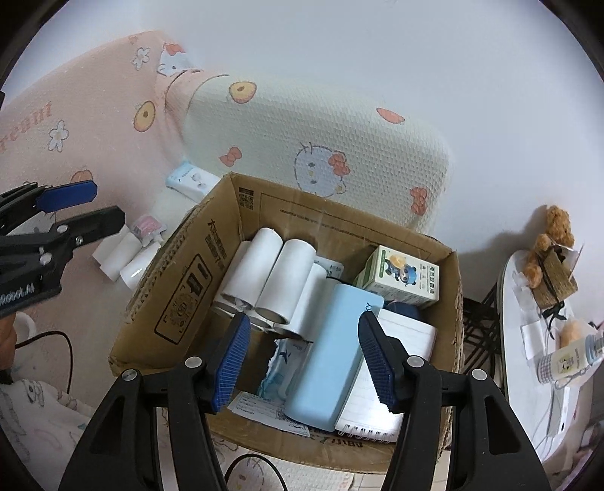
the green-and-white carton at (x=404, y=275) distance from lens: 24.7 centimeters
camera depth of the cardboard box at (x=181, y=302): 23.3 centimeters
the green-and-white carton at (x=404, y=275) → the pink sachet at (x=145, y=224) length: 48.5 centimeters
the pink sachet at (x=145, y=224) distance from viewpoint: 40.8 centimeters
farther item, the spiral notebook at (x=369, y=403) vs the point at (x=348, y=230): the point at (x=348, y=230)
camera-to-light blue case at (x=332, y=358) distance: 22.1 centimeters
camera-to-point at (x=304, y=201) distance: 26.9 centimeters
